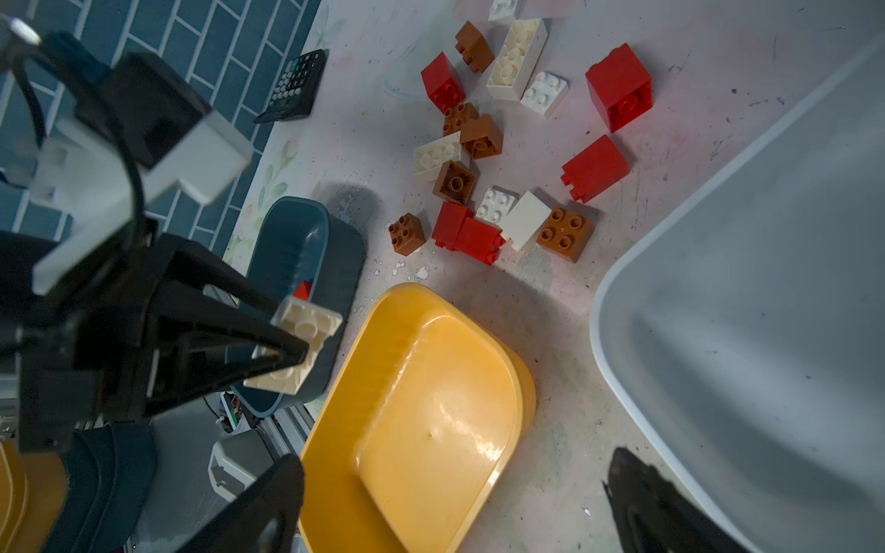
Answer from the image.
(1) Shifting the gripper to the camera's left: is that moving closer to the cream-white oblong lego at (548, 89)?
(1) yes (2) no
Solution: 2
(2) With the photo rotated by two full turns, is the cream-white oblong lego at (548, 89) to the right or left of the brown brick at (407, 233)?
(1) left (2) right
Solution: 2
(3) In image coordinates where y increases downward, which object has the smaller y value: the cream-white oblong lego at (548, 89) or the brown brick at (407, 233)?
(1) the brown brick (2) the cream-white oblong lego
Solution: 2
(4) Moving your eyes downward from the top of the picture, which do you hit first: the cream-white oblong lego at (548, 89) or the brown brick at (407, 233)?
(1) the cream-white oblong lego (2) the brown brick
Solution: 1
